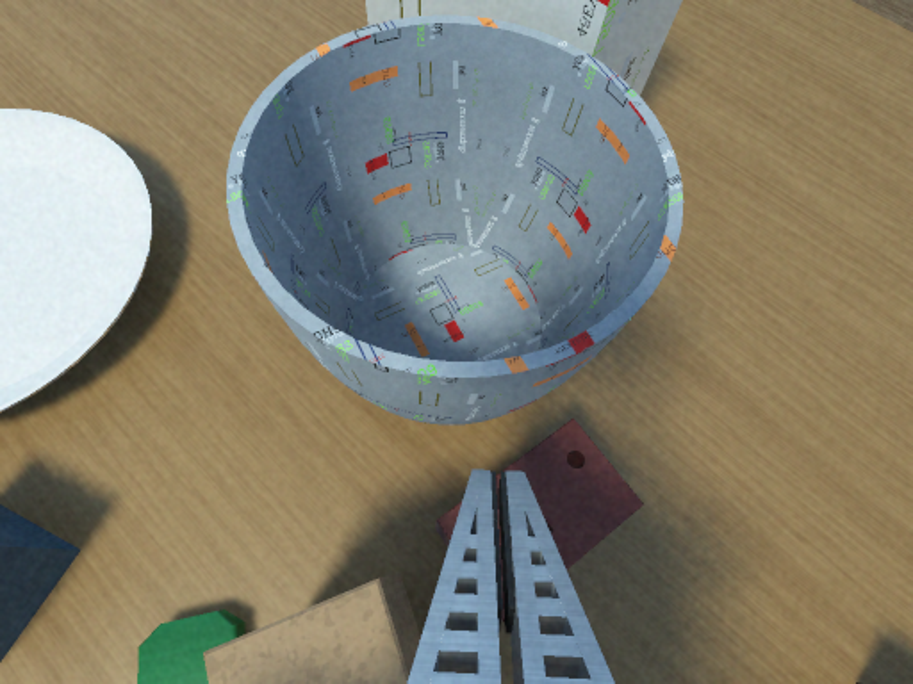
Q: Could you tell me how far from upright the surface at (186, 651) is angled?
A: Approximately 90 degrees
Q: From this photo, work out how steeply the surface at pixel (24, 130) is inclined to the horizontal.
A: Approximately 44 degrees
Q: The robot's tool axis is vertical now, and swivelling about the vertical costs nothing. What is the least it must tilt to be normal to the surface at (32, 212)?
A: Approximately 0 degrees
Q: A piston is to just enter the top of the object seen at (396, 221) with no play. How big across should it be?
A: Approximately 13 cm
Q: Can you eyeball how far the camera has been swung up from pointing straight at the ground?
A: Approximately 24 degrees
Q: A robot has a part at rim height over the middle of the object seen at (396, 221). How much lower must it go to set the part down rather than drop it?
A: Approximately 11 cm
